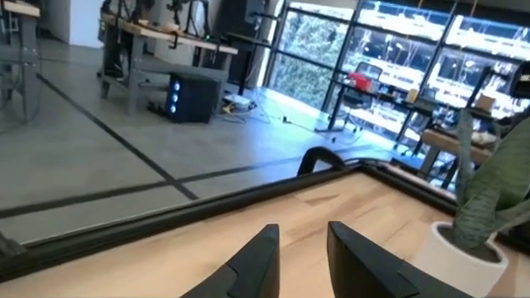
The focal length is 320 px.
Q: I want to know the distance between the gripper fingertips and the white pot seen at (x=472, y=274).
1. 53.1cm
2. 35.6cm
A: 2.
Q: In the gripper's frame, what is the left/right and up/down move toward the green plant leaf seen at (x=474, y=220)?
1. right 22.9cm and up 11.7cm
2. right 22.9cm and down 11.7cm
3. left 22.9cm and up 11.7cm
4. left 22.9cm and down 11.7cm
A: 2.
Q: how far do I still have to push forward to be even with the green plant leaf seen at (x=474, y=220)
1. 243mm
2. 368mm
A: 1.
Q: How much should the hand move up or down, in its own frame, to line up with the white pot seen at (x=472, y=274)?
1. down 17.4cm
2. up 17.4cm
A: 1.
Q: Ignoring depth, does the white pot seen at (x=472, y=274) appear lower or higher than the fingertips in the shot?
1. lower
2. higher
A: 1.
